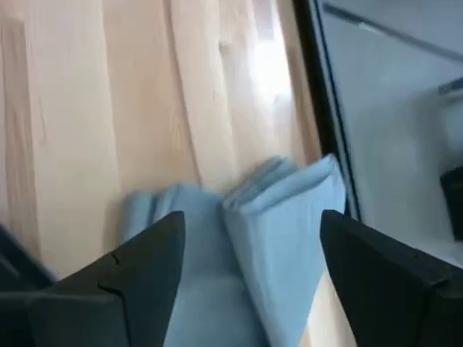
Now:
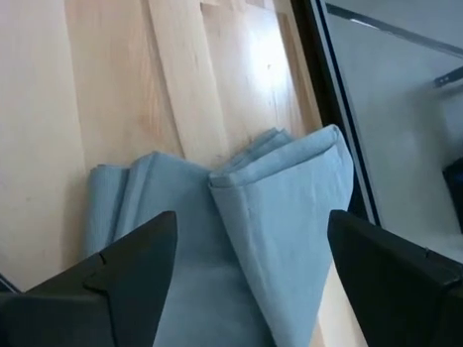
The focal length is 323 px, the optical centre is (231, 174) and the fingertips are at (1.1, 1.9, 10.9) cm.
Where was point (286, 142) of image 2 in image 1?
[288, 172]
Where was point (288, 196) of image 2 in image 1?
[288, 223]
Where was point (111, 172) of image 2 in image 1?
[143, 199]
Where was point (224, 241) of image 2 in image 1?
[231, 256]
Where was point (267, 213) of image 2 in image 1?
[269, 237]
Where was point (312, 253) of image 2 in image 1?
[305, 270]
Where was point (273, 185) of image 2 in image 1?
[276, 213]
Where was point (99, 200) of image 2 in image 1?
[132, 223]
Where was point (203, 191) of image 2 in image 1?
[216, 216]
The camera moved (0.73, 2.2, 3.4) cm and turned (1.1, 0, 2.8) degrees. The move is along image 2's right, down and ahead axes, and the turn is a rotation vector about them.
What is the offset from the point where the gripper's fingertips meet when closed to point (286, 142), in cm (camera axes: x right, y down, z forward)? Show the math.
Match in image 1: (288, 172)
Lens distortion: small
Without the rotation = (288, 172) rotated by (-1.1, 0, -2.8) degrees = (288, 175)
Disparity in y = 175 − 142 = 33 px
Pixels from centre = 175 − 174 = 1 px
Depth = (focal length × move down − pixels from centre × move ahead) ÷ disparity = (323 × 2.2 − 1 × 3.4) ÷ 33 = (710.6 − 3.4) ÷ 33 = 707.2 ÷ 33 = 21.4 cm
Right of the camera = (x − centre x) × depth ÷ focal length = (286 − 231) × 21.4 ÷ 323 = 3.6 cm
Down from the camera = (y − centre y) × depth ÷ focal length = (142 − 174) × 21.4 ÷ 323 = -2.1 cm
Offset = (right, down, depth) − fingertips = (3.6, -2.1, 21.4) − (1.1, 1.9, 10.9) = (2.5, -4.0, 10.5) cm
Between the fingers? no
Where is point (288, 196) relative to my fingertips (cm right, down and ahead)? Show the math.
Match in image 1: (288, 223)
Lens distortion: small
Without the rotation = (288, 223) rotated by (-1.1, 0, -2.8) degrees = (291, 227)
Disparity in y = 227 − 196 = 31 px
Pixels from centre = 227 − 174 = 53 px
Depth = (focal length × move down − pixels from centre × move ahead) ÷ disparity = (323 × 2.2 − 53 × 3.4) ÷ 31 = (710.6 − 180.2) ÷ 31 = 530.4 ÷ 31 = 17.1 cm
Right of the camera = (x − centre x) × depth ÷ focal length = (288 − 231) × 17.1 ÷ 323 = 3.0 cm
Down from the camera = (y − centre y) × depth ÷ focal length = (196 − 174) × 17.1 ÷ 323 = 1.2 cm
Offset = (right, down, depth) − fingertips = (3.0, 1.2, 17.1) − (1.1, 1.9, 10.9) = (1.9, -0.7, 6.2) cm
Between the fingers? no
